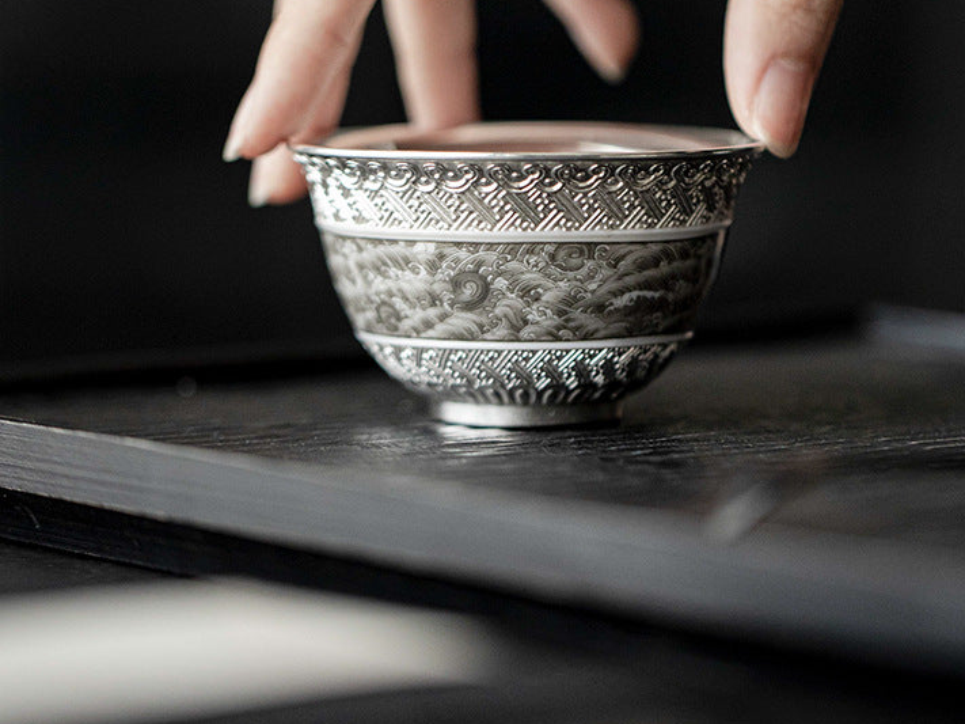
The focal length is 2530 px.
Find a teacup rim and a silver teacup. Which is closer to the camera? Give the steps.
Teacup rim: pixel (538, 129), depth: about 43.5 cm
Silver teacup: pixel (525, 257), depth: about 36.5 cm
Comparison: 36.5 < 43.5
Closer: silver teacup
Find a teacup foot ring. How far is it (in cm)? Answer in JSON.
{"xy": [525, 414], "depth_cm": 37.6}
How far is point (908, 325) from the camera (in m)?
0.503
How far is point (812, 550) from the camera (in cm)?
29.2
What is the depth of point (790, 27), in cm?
38.5
